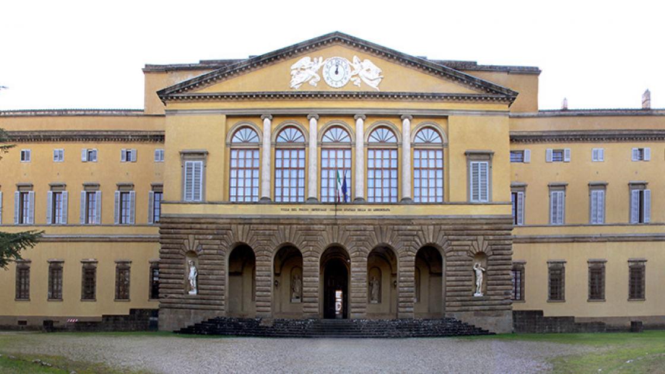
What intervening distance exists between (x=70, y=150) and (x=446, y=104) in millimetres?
22884

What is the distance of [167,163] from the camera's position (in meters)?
43.7

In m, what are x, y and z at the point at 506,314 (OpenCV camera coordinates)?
(9.09, 6.69, 42.50)

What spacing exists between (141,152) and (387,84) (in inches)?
638

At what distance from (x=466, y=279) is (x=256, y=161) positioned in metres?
12.8

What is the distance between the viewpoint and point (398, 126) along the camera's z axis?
143ft

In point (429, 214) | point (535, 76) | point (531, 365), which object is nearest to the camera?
point (531, 365)

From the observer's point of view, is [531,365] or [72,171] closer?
[531,365]

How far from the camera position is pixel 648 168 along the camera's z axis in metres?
48.2

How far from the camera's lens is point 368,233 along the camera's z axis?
42.8 metres

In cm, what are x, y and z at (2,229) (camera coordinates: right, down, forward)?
(-1997, 257, 4909)

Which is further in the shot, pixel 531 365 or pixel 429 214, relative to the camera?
pixel 429 214

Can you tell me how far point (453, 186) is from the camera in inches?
1699

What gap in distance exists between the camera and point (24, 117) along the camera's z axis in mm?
49906

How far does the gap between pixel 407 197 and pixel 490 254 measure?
5.26 metres

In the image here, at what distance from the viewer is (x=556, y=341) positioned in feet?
123

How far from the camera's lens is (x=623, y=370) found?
26.3 m

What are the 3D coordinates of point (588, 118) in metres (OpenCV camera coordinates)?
(15.32, -4.11, 48.69)

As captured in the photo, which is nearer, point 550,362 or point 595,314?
point 550,362

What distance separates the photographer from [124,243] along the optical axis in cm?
4916

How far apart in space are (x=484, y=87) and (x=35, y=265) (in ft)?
93.4

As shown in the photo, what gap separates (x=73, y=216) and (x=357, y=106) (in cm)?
1902

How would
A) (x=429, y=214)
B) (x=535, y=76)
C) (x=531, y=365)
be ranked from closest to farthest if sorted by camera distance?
(x=531, y=365)
(x=429, y=214)
(x=535, y=76)
